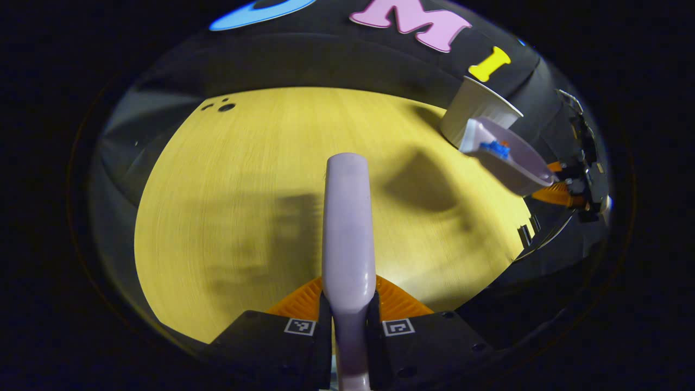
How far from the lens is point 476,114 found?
33.7cm

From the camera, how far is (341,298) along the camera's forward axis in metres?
0.095

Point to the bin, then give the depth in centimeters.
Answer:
[475, 108], 32.2 centimeters

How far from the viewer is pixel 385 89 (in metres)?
0.522

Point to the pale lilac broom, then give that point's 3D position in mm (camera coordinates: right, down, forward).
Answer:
(347, 228), at (0, 23, 120)

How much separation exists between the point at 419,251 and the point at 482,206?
0.841 ft

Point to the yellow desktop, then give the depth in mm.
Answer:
(228, 218), 201 mm

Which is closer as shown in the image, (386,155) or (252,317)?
(252,317)

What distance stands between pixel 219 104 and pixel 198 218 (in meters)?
0.441

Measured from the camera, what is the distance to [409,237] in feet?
0.827

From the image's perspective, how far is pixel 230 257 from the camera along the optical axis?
175 mm

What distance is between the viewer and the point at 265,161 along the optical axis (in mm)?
264

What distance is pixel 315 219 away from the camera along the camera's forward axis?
235 mm

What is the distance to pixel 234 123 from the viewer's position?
1.001 feet

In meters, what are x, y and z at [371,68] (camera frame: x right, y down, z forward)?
(0.081, -0.493, 0.416)

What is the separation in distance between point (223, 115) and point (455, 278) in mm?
656

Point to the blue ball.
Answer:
(496,147)

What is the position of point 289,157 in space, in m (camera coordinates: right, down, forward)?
(-0.100, -0.083, 0.280)

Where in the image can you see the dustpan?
(516,163)

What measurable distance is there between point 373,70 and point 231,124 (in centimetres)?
47.8

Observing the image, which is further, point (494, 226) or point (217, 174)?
point (494, 226)

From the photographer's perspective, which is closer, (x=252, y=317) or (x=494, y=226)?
(x=252, y=317)
